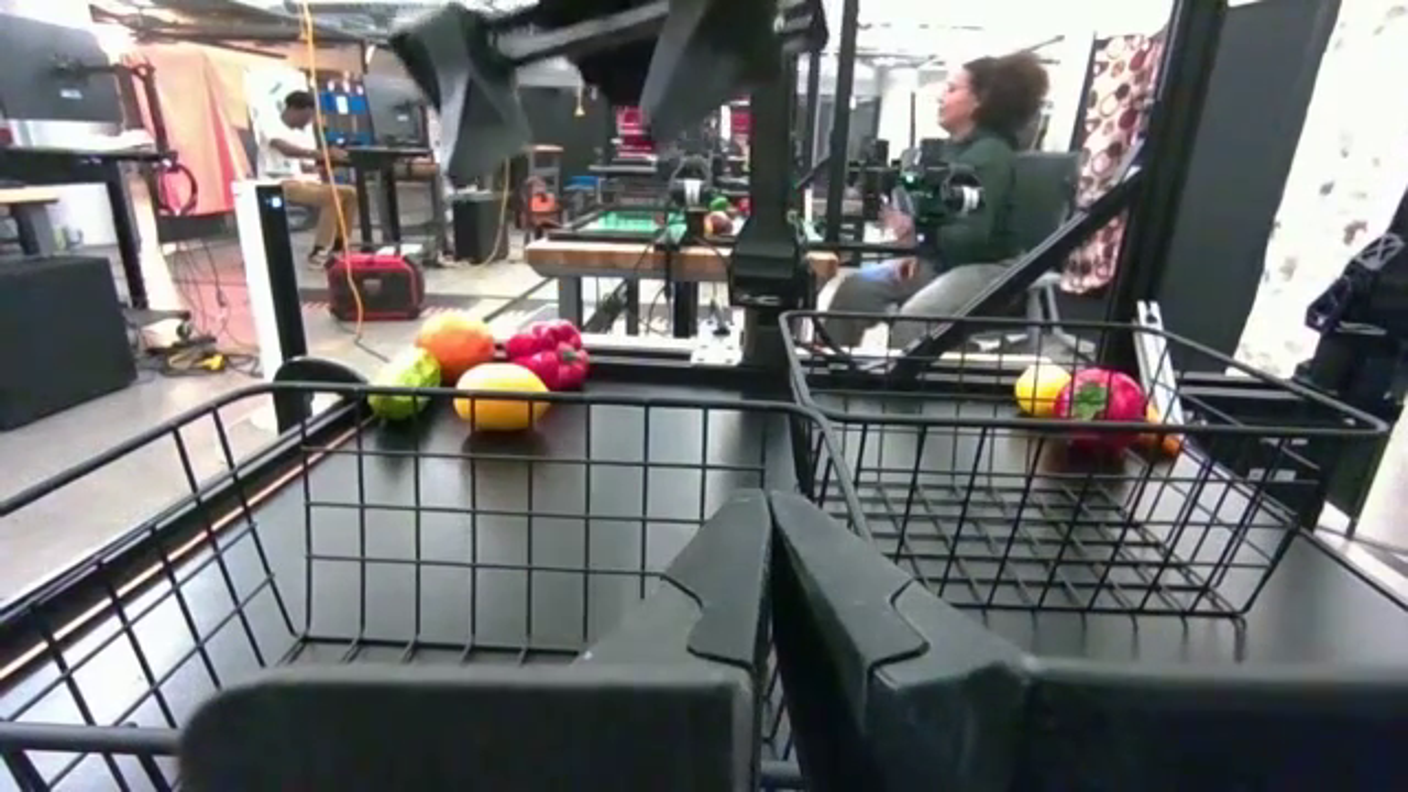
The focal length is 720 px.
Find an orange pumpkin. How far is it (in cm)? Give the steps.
Location: (456, 339)
Opposite edges: (434, 355), (484, 323)
Size in pixels = √((484 - 434)² + (355 - 323)²) = 59 px
True size ≈ 5.9 cm
Depth = focal length × true size / size in pixels = 720 × 5.9 / 59 = 72.0 cm
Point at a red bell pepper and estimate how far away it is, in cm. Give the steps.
Location: (540, 337)
Opposite edges: (507, 346), (578, 331)
Size in pixels = √((578 - 507)² + (346 - 331)²) = 73 px
True size ≈ 7.6 cm
Depth = focal length × true size / size in pixels = 720 × 7.6 / 73 = 75.0 cm
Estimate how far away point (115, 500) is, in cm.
225.8
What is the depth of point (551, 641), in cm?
35.9
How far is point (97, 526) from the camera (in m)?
2.08
